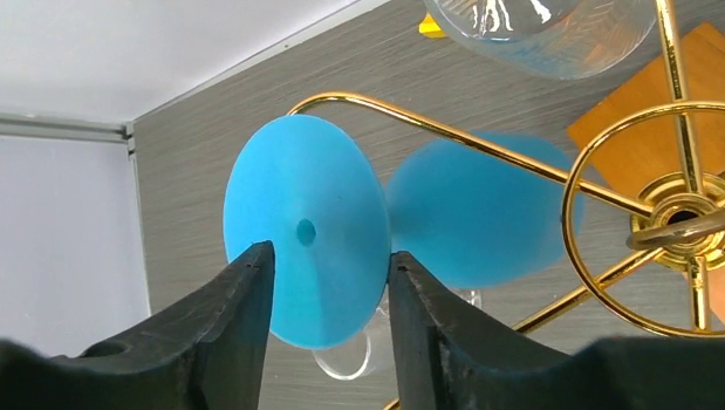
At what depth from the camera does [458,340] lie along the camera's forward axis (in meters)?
0.079

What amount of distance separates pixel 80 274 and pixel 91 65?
379 mm

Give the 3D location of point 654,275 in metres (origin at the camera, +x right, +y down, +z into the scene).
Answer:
(0.229, 0.056, 0.407)

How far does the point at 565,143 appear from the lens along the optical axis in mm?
443

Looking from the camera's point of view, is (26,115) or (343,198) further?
(26,115)

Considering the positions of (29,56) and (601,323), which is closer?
(601,323)

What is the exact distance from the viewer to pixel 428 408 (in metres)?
0.080

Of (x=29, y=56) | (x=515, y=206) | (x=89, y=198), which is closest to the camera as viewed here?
(x=515, y=206)

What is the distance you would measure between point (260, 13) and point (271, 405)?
499mm

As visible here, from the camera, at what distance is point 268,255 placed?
0.131 metres

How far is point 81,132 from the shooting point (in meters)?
0.861

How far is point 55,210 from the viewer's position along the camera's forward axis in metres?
0.821

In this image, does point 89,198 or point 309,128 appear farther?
point 89,198

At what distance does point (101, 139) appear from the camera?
900 millimetres

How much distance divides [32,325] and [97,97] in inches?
14.54

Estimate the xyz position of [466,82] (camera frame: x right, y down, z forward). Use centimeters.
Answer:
(10.1, -12.0, 49.7)

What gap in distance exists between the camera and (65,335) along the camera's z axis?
80.2 cm

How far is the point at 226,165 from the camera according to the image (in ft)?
2.351

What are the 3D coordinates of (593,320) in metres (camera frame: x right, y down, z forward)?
(0.194, 0.097, 0.436)

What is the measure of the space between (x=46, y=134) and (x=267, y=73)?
435mm

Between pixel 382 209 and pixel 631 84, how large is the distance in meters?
0.335

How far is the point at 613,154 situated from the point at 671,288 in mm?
113

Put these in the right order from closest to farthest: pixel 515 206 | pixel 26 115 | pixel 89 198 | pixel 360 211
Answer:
pixel 360 211
pixel 515 206
pixel 26 115
pixel 89 198
